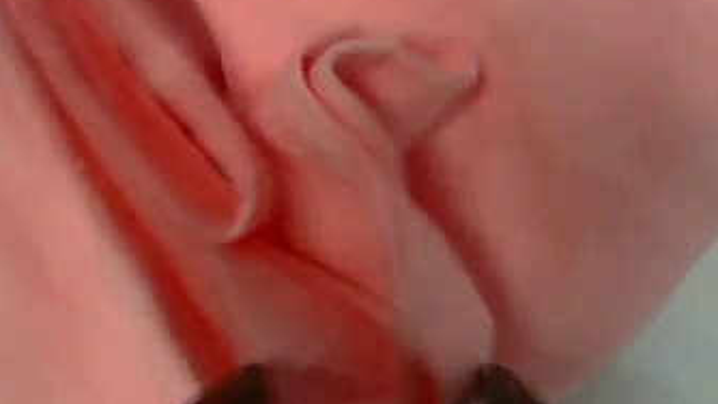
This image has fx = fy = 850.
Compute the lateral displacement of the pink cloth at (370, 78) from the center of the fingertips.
Left 0.3 cm
